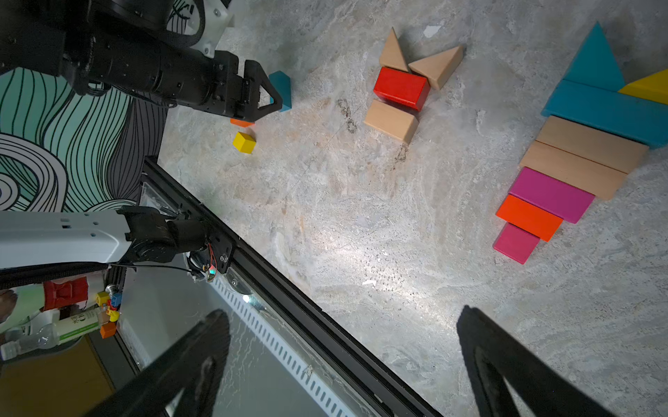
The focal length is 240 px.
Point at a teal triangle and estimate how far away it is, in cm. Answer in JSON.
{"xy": [594, 62], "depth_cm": 20.7}
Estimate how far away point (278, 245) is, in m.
0.406
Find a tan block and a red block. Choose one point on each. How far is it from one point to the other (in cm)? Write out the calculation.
Tan block: at (391, 121), depth ~ 28.7 cm
Red block: at (401, 87), depth ~ 28.5 cm
Offset across the image ~ 4.0 cm
Depth offset = 28.7 - 28.5 = 0.2 cm
Distance = sqrt(offset across the image**2 + depth offset**2) = sqrt(4.0**2 + 0.2**2) = 4.0 cm
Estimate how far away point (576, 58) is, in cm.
21.4
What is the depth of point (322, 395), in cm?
36.5
